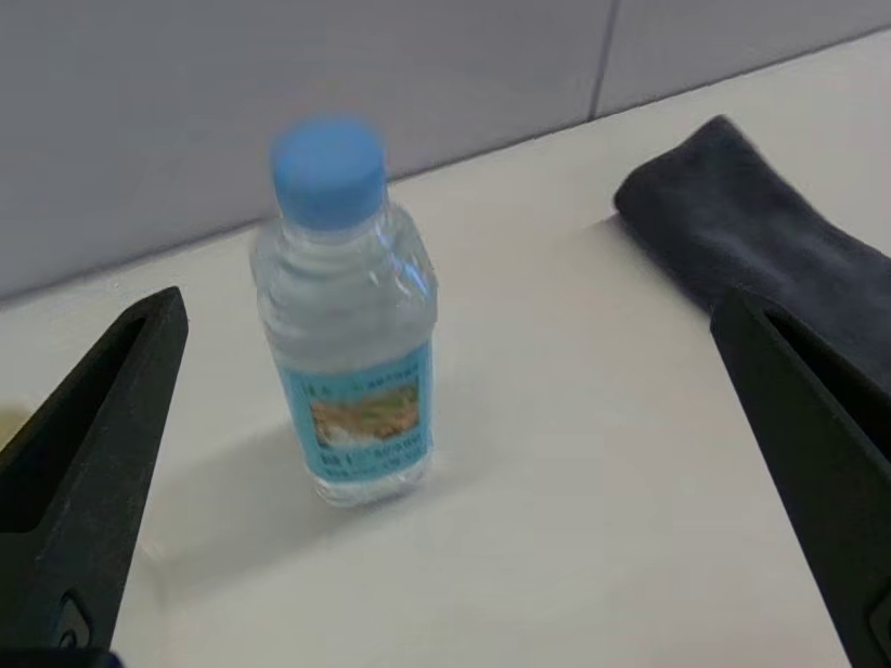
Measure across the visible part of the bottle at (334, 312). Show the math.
Real size ~ 5.8 cm
Opposite edges: (266, 334), (435, 282)
Apparent size = sqrt((435 - 266)**2 + (334 - 282)**2) = 177 px
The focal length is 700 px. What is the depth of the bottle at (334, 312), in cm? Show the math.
Distance = focal length * real size / apparent size = 700 * 5.8 / 177 = 22.9 cm
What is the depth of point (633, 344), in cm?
37.4
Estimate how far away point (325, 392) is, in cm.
24.3
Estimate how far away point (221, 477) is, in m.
0.33
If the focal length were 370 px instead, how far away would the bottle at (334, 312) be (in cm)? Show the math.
Distance = focal length * real size / apparent size = 370 * 5.8 / 177 = 12.1 cm
